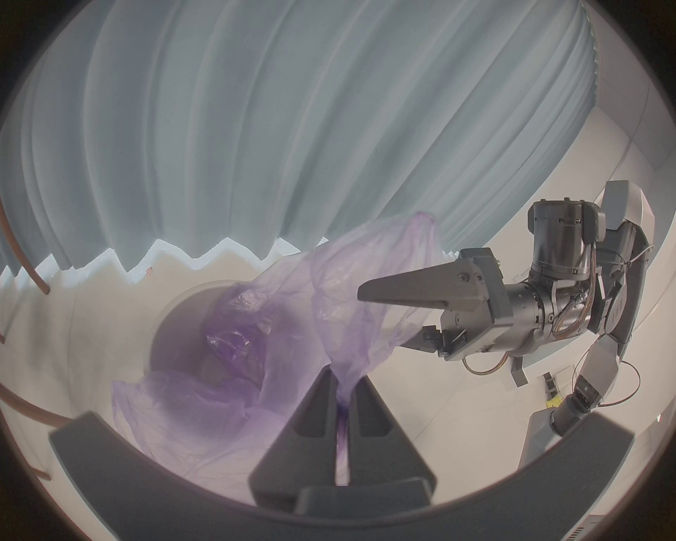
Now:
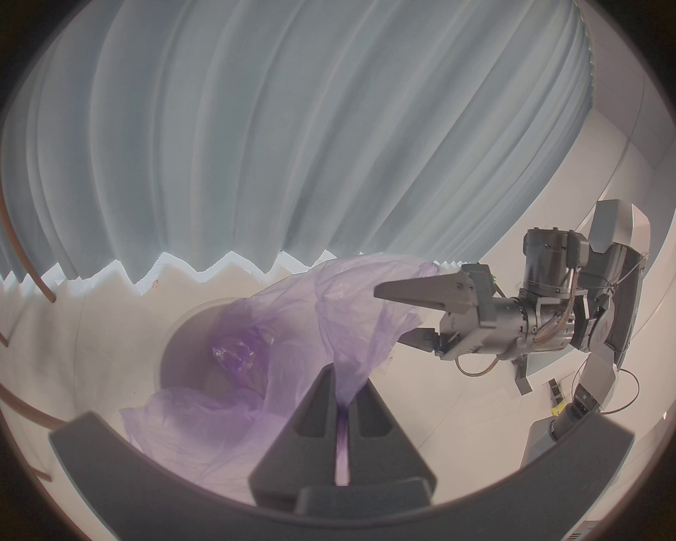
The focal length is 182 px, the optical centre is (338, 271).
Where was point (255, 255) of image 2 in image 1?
[251, 242]
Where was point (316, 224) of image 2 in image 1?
[314, 210]
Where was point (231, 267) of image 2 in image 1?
[227, 253]
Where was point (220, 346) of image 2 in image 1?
[215, 334]
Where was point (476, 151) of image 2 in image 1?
[478, 140]
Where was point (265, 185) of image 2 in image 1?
[261, 168]
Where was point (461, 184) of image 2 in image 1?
[462, 173]
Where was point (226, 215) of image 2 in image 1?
[222, 199]
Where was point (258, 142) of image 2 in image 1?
[255, 123]
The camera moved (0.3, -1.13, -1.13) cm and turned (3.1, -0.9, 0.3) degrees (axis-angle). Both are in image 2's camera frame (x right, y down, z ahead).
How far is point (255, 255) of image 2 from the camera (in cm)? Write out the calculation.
In image 1: (251, 242)
Lens distortion: small
With the camera's turn undone = (251, 242) rotated by (-3.1, 0.9, -0.3) degrees = (255, 253)
Disparity in y = 253 − 255 = -2 px, too small to triangulate
Depth ≈ 55.6 cm
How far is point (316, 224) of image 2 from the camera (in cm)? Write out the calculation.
In image 1: (314, 210)
Lens distortion: small
With the camera's turn undone = (314, 210) rotated by (-3.1, 0.9, -0.3) degrees = (317, 221)
Disparity in y = 221 − 224 = -3 px, too small to triangulate
Depth ≈ 56.9 cm
